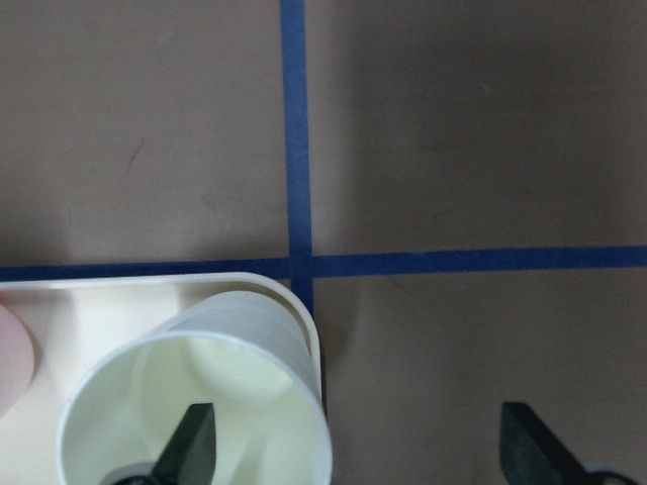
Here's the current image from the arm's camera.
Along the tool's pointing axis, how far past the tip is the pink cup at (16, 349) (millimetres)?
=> About 41 millimetres, forward only.
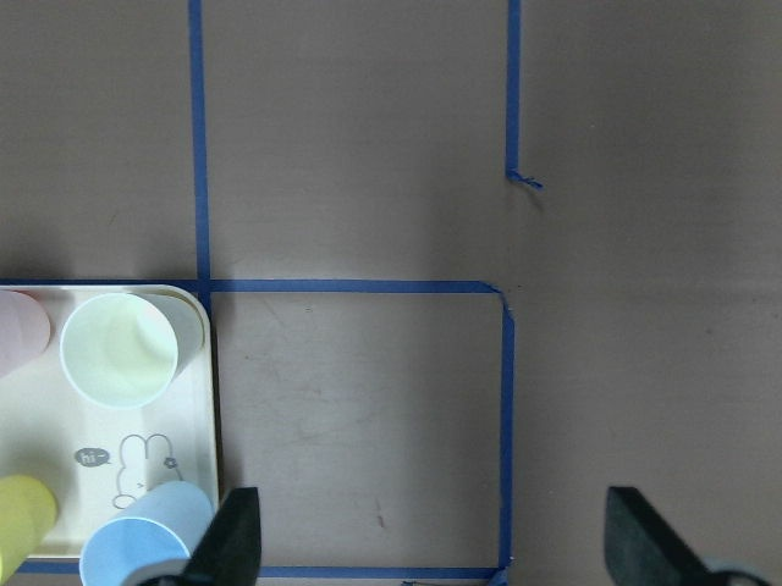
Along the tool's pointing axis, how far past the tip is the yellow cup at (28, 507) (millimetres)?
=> About 260 millimetres, forward only.
